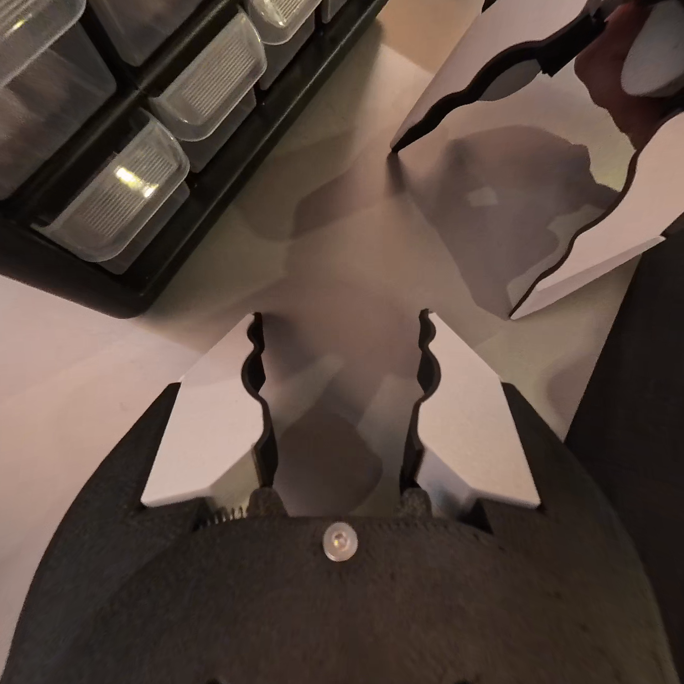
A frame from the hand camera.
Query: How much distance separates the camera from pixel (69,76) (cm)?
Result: 8.1 centimeters
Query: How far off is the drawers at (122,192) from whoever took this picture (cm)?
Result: 10.1 centimeters
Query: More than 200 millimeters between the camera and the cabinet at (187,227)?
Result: no
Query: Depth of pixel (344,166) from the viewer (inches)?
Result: 6.9 inches
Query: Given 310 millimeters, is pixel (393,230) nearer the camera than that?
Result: yes
